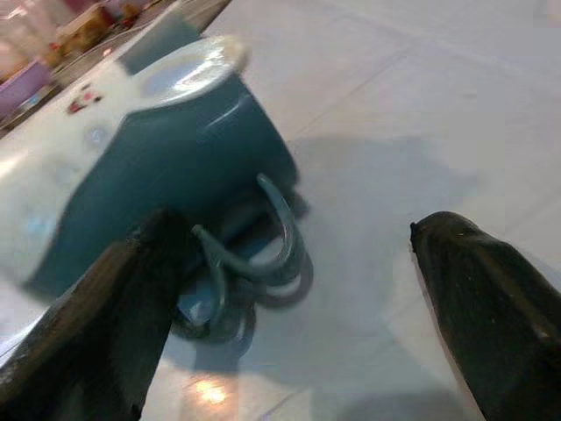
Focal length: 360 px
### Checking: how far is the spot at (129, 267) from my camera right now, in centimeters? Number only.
6.8

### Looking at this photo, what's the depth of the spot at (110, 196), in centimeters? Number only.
10.0

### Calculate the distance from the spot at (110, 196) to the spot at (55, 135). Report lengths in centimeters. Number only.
2.5

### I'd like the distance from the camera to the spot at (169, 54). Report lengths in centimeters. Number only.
11.2

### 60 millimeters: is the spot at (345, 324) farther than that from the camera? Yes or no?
Yes

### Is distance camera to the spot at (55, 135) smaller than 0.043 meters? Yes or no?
No

